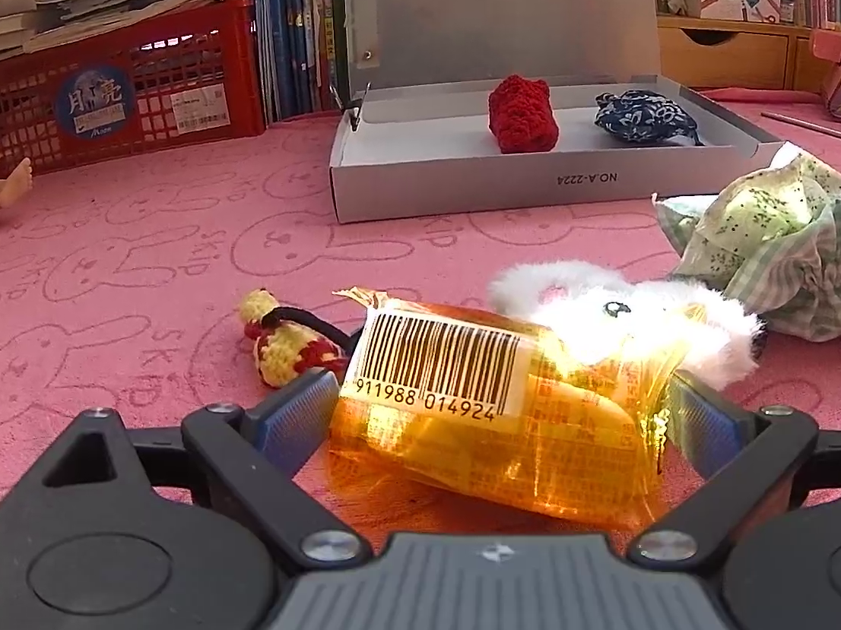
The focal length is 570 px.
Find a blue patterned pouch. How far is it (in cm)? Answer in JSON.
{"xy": [639, 115], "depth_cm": 41.8}
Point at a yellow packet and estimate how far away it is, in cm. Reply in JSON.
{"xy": [474, 403], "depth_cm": 12.9}
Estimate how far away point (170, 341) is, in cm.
22.5
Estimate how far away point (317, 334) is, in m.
0.193
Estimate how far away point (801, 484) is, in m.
0.085
